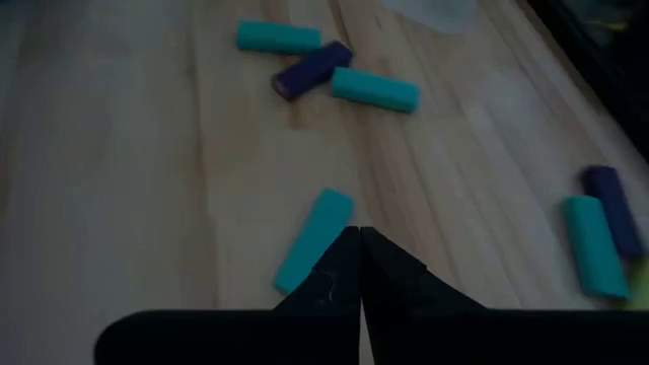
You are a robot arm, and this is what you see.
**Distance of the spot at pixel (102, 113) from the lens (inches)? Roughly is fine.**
10

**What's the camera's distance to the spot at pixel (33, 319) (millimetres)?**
186

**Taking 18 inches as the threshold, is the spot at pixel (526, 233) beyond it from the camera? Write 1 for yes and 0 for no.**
0

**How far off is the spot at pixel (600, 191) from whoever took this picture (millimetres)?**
262

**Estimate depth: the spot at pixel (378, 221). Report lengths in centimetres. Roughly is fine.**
24

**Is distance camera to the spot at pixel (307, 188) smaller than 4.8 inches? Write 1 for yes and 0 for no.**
0

